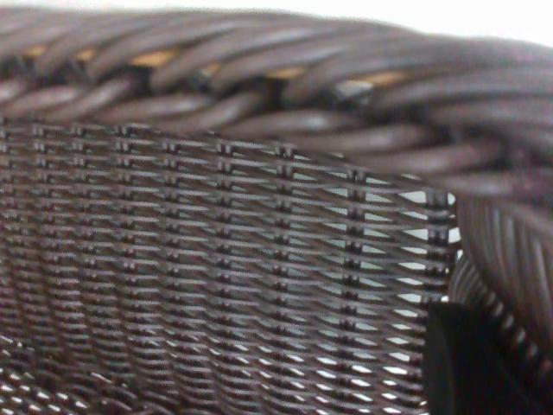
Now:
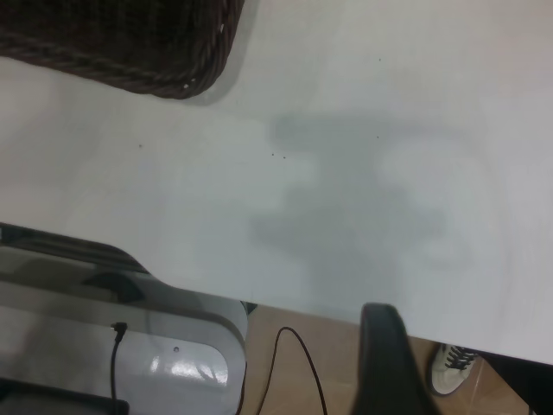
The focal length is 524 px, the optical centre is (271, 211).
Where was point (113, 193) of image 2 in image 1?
out of view
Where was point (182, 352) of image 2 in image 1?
out of view
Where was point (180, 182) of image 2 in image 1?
out of view
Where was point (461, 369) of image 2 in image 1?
out of view
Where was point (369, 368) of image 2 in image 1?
on the gripper
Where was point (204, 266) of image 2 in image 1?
out of view
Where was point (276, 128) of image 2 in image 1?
out of view
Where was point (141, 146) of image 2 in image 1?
out of view
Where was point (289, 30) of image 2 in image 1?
out of view
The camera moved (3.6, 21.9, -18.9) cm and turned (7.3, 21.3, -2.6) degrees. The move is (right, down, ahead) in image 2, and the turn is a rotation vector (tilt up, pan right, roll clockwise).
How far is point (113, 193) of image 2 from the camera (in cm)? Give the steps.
Match in image 1: out of view, so can't triangulate
Depth ≈ 43.4 cm
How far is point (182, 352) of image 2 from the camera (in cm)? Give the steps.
Match in image 1: out of view, so can't triangulate
Depth ≈ 77.4 cm
